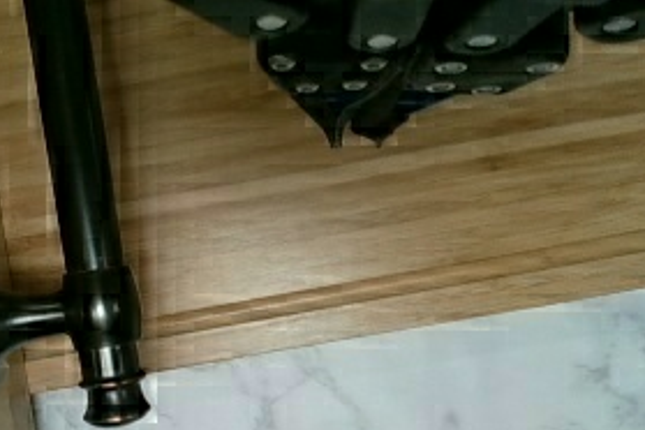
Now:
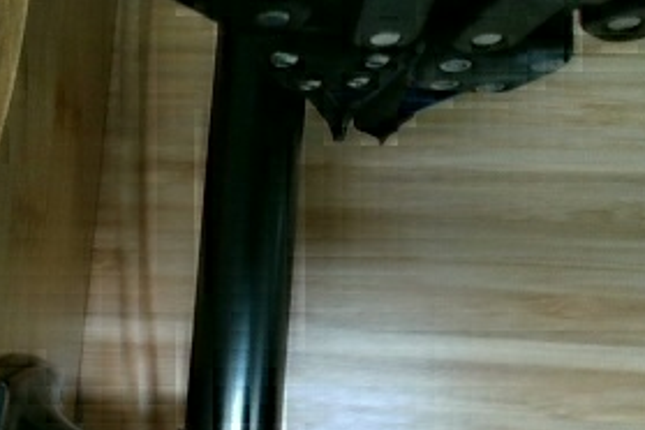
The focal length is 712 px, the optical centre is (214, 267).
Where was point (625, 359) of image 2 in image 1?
[234, 196]
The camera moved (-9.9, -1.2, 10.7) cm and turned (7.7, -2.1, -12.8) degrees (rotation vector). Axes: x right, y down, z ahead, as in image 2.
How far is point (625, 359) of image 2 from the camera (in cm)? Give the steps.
Match in image 1: (234, 196)
Lens distortion: small
With the camera's turn undone = (234, 196) rotated by (-7.7, 2.1, 12.8) degrees = (264, 300)
Parallax in x = 264 − 625 = -361 px
Pixels from centre = 264 − 214 = 50 px
Depth = (focal length × move right − pixels from centre × move ahead) ÷ parallax = (712 × (-9.9) − 50 × 10.7) ÷ (-361) = (-7048.8 − 535) ÷ (-361) = -7583.8 ÷ (-361) = 21.0 cm
